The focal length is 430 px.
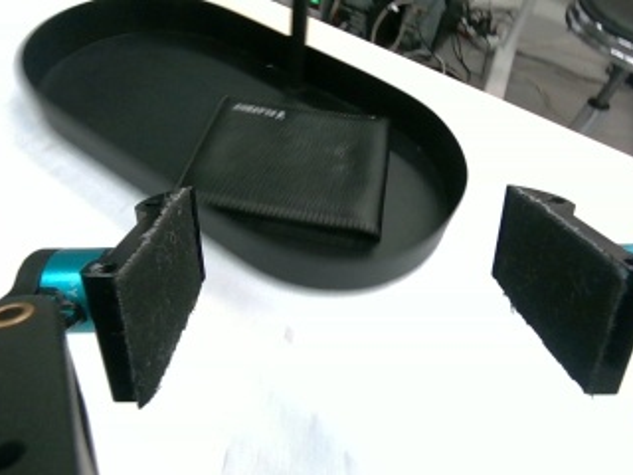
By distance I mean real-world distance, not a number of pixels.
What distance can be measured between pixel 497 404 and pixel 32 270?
189 millimetres

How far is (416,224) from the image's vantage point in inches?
9.81

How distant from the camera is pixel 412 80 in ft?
1.247

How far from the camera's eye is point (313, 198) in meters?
0.232

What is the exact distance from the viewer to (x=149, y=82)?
30.5cm

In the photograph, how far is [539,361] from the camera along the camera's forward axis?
20.9 centimetres

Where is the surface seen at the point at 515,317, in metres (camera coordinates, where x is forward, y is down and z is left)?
(0.222, 0.041, -0.103)

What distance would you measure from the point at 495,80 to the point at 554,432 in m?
1.468

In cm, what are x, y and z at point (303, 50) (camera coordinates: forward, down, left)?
(29.0, -12.6, 0.9)

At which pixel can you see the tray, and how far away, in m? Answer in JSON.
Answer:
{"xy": [408, 254], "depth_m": 0.205}

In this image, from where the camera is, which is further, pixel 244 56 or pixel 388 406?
pixel 244 56

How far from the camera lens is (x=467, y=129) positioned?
0.315 m

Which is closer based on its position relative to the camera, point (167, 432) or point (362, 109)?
point (167, 432)

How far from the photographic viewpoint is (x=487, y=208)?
0.877 ft

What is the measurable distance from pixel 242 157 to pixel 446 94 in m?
0.213

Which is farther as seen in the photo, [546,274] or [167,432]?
[167,432]

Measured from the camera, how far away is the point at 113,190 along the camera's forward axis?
9.51 inches

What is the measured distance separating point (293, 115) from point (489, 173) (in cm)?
13.6

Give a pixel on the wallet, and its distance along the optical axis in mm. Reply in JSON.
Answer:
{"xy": [301, 169], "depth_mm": 245}
